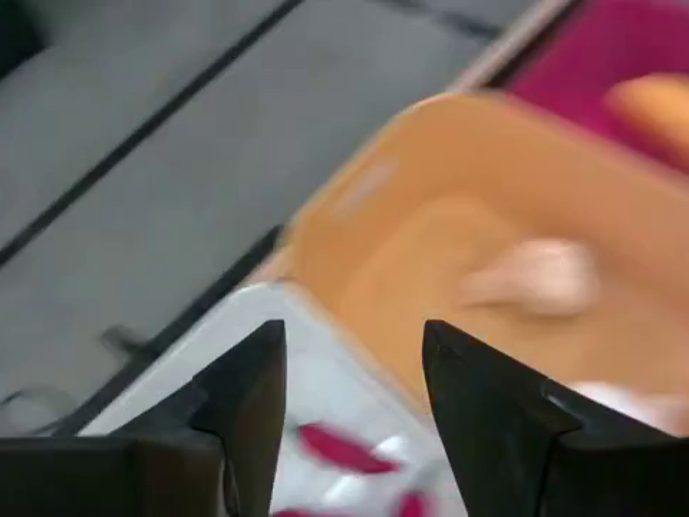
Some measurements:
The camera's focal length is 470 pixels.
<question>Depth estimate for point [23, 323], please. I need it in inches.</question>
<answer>Depth: 51.9 inches.</answer>
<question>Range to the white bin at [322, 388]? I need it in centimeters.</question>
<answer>About 26.5 centimeters from the camera.</answer>
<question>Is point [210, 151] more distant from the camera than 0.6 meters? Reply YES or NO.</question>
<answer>YES</answer>
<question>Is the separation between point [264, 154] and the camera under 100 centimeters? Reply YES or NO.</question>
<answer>NO</answer>
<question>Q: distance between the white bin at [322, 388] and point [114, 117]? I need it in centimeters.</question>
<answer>It's about 174.4 centimeters.</answer>
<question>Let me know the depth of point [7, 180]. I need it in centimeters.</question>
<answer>Approximately 161.4 centimeters.</answer>
